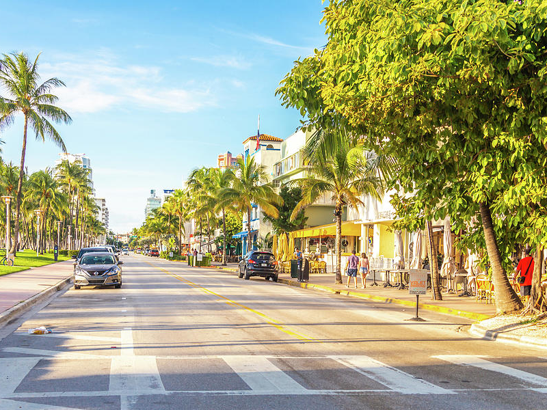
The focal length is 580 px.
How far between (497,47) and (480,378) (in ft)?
18.4

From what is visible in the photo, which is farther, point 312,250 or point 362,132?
point 312,250

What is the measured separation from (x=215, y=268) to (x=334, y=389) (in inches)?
1819

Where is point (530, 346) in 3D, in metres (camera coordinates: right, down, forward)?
(5.03, 2.77, 11.35)

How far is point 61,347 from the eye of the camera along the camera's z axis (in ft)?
32.1

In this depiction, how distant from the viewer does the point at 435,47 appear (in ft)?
34.4

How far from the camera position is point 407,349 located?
10.3 meters

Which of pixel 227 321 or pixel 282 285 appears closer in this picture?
pixel 227 321

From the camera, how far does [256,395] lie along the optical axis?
21.3ft

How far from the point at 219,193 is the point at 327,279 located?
59.1 feet

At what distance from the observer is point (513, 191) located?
11303 millimetres

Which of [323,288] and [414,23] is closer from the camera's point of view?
[414,23]

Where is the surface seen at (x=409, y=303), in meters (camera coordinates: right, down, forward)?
(4.82, 3.51, 20.59)

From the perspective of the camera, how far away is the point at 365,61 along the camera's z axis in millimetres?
10962

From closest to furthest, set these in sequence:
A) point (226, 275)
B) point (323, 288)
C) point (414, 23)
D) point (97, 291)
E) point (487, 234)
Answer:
1. point (414, 23)
2. point (487, 234)
3. point (97, 291)
4. point (323, 288)
5. point (226, 275)

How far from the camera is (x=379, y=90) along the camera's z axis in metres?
11.1

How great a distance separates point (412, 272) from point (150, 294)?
9.93m

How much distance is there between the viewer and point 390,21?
381 inches

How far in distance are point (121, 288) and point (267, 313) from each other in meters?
11.0

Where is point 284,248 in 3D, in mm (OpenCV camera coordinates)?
(884, 3406, 45442)

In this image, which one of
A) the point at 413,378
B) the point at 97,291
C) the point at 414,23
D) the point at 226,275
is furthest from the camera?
the point at 226,275

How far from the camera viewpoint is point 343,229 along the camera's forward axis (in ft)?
132

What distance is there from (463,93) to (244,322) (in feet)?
22.9
